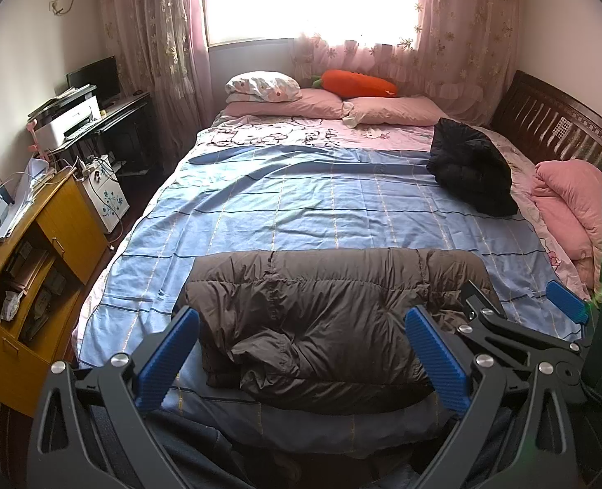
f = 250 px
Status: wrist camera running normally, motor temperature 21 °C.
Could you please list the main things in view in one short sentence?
I can see a bed with pillows, a folded dark puffy item, a black puffy item, pink bedding, curtains, a printer, a monitor, a wooden cabinet and gripper jaws.
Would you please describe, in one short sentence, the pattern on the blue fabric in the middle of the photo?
The blue fabric has thin lines and stripes running across and along it.
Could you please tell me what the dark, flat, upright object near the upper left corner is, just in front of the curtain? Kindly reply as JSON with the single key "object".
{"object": "monitor"}
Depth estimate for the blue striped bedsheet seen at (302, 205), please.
72.7 cm
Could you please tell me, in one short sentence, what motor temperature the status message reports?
The reported motor temperature is 21 °C.
